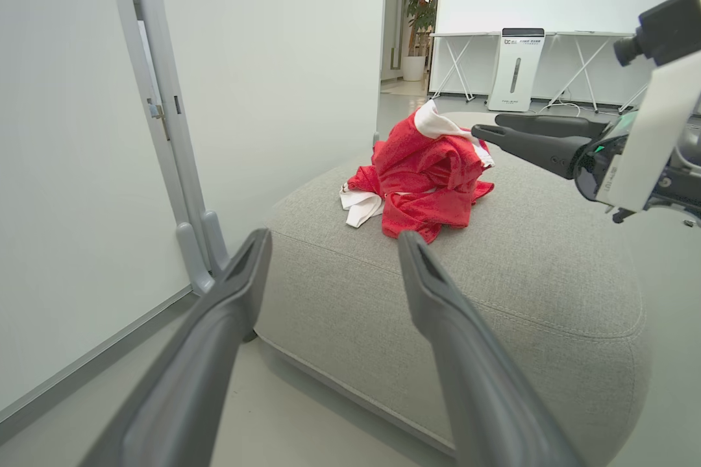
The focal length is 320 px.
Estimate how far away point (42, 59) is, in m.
0.417
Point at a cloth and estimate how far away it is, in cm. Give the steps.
Location: (430, 161)
Opposite edges: (383, 232), (466, 129)
Apparent span = √((466 − 383)² + (232 − 129)²) = 132 px
Physical span ≈ 15.0 cm
Distance = focal length × physical span ÷ apparent span = 320 × 15.0 ÷ 132 = 36.4 cm
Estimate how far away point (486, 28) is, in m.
2.692
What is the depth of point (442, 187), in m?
0.384
